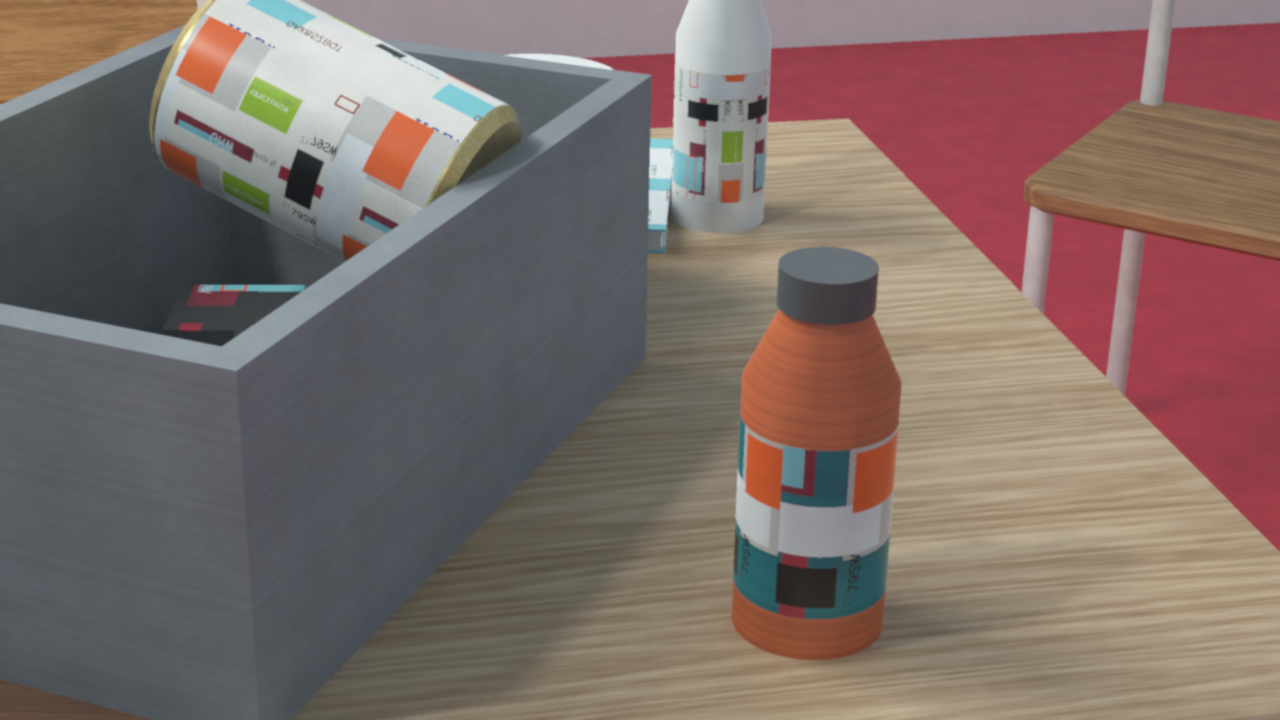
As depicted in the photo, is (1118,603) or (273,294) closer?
(1118,603)

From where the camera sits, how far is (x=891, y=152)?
155.73 inches

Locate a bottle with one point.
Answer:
[816, 464]

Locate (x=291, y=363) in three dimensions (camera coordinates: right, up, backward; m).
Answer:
(-0.097, -0.001, -0.582)

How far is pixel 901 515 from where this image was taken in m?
0.741

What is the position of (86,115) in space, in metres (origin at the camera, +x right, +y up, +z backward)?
(-0.209, 0.092, -0.789)

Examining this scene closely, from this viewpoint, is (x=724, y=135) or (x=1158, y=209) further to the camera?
(x=1158, y=209)

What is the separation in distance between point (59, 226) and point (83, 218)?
0.015 metres

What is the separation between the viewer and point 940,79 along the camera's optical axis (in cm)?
439.8

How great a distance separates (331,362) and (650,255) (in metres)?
0.376

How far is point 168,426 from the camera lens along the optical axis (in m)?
0.571

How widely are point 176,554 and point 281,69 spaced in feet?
0.615

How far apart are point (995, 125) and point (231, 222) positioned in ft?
11.036

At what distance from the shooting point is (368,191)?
27.19 inches

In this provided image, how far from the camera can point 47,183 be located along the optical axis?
773mm

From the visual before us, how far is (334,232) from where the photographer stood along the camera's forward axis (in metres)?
0.704

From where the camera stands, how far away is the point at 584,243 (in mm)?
773

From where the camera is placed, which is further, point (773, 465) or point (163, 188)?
point (163, 188)
